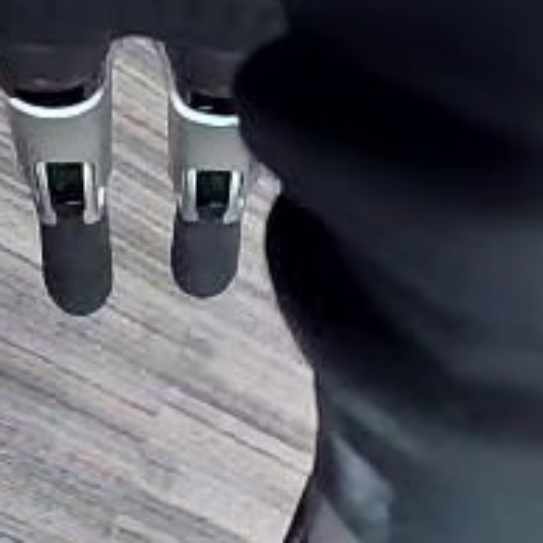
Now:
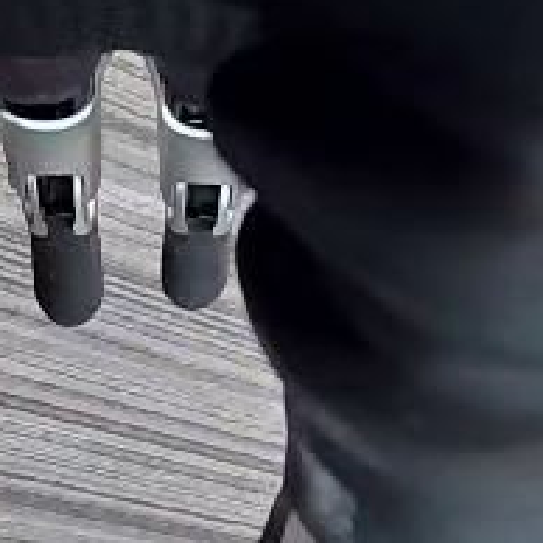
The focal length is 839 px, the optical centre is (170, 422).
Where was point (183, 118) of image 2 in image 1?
on the gripper
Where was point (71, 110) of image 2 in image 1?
on the gripper
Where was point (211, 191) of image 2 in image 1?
on the gripper
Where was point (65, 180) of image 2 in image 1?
on the gripper
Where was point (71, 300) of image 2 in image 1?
on the gripper
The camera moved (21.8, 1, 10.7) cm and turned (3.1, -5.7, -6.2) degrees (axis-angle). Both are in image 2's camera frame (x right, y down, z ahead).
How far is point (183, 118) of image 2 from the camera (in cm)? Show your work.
In image 1: it moves with the camera, so can't triangulate
Depth ≈ 15.2 cm
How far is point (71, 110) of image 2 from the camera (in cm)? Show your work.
In image 1: it moves with the camera, so can't triangulate
Depth ≈ 14.2 cm
